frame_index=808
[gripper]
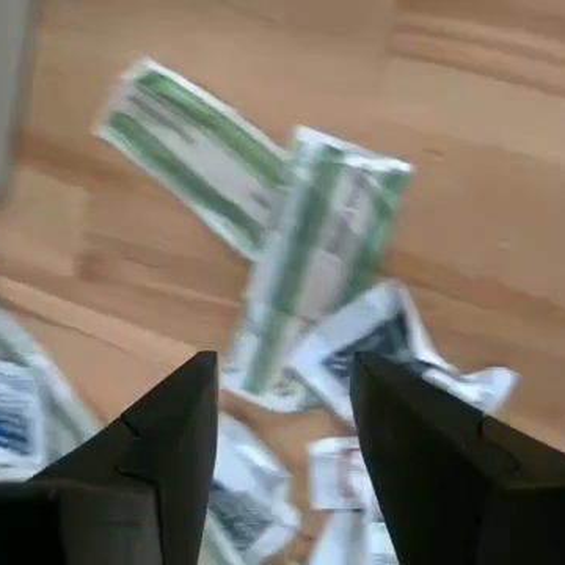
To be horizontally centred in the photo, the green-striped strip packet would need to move right.
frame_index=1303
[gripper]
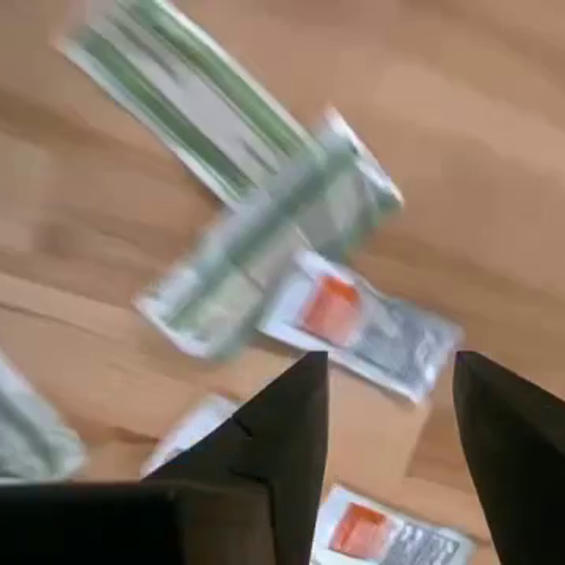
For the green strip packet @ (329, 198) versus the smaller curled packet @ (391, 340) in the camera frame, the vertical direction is up.
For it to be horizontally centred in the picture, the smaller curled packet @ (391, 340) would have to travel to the left.
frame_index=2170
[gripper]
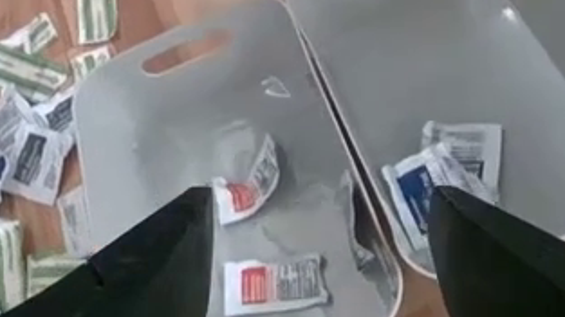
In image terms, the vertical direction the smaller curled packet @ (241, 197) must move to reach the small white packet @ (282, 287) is down.
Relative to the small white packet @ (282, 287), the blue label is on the right in the image.
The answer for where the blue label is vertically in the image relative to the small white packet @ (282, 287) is up.
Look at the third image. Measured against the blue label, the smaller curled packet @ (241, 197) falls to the left in the image.
